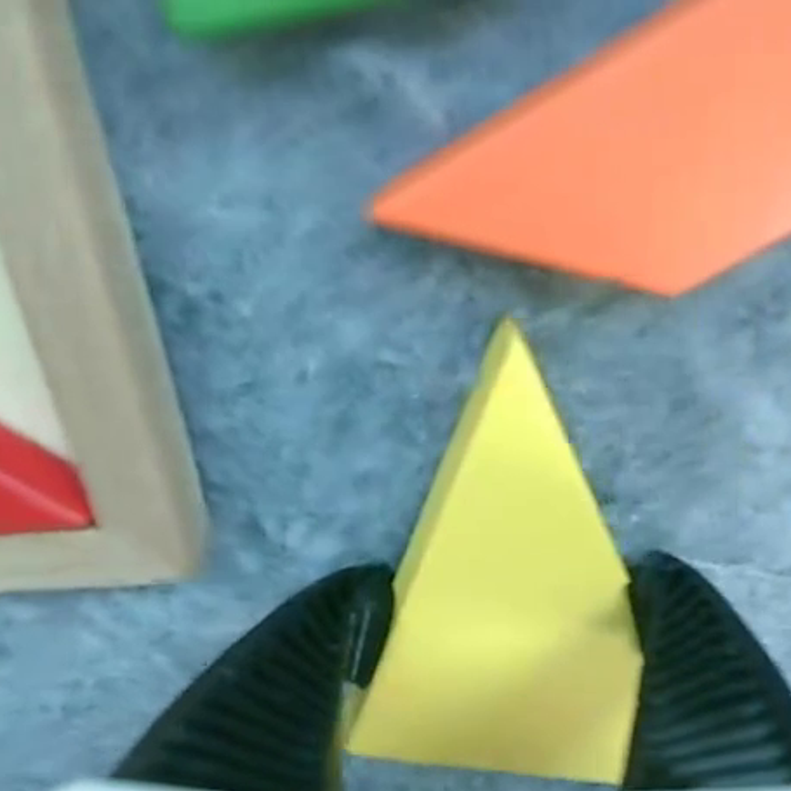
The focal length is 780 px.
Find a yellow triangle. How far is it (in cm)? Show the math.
Pixel: (510, 663)
Endpoints: (415, 532), (625, 593)
Apparent size = √((625 − 415)² + (593 − 532)²) = 219 px
Physical size ≈ 3.1 cm
Distance = focal length × physical size ÷ apparent size = 780 × 3.1 ÷ 219 = 11.0 cm
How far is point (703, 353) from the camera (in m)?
0.098
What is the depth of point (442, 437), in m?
0.102
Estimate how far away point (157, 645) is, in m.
0.119
